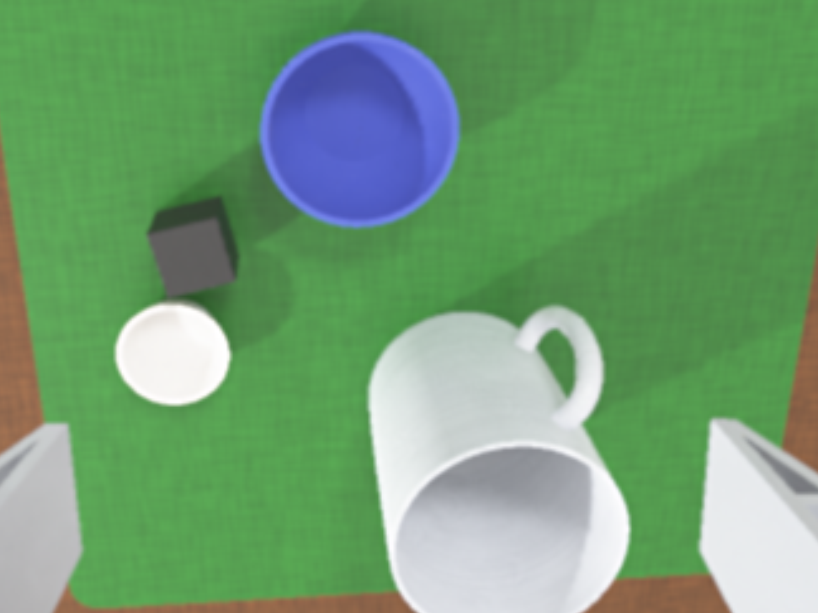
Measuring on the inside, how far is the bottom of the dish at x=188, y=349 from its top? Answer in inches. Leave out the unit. 0.7
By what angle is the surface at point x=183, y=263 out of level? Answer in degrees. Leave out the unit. 0
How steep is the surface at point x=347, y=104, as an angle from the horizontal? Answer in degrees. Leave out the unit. 0
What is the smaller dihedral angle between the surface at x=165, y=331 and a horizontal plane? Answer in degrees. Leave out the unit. 0
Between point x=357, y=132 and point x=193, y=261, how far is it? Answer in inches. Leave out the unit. 3.7
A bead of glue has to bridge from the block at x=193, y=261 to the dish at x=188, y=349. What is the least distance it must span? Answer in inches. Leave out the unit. 0.3
